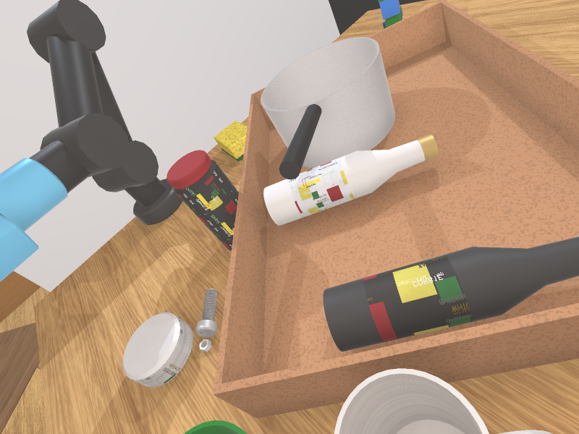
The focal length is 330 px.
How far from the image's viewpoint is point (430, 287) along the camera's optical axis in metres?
0.28

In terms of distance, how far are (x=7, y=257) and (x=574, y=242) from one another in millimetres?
562

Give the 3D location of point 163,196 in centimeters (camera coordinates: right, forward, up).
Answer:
(-25.1, 66.8, 4.1)

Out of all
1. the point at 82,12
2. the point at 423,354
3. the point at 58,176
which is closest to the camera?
the point at 423,354

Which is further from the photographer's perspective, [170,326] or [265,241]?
[265,241]

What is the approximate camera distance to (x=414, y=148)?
420 millimetres

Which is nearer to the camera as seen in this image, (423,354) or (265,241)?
(423,354)

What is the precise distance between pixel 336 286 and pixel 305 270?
10.5cm

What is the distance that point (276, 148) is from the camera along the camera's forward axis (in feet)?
2.18

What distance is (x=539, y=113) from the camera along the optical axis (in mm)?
415

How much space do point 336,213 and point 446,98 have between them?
266mm

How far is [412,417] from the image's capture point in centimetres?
26.0

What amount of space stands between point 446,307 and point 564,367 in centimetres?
9.2

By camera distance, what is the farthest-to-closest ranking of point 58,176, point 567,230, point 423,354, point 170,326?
point 58,176
point 170,326
point 567,230
point 423,354

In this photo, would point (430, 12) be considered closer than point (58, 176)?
No

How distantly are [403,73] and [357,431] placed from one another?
61.7cm

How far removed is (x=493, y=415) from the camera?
0.25 metres

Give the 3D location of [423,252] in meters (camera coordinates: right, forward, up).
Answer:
(0.146, 0.366, -0.039)

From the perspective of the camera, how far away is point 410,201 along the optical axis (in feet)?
1.39

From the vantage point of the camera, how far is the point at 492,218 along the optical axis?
1.171ft

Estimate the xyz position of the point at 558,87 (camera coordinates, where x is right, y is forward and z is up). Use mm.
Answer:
(289, 359, 139)

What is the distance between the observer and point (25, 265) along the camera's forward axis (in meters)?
0.78

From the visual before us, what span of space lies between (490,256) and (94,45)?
666 millimetres
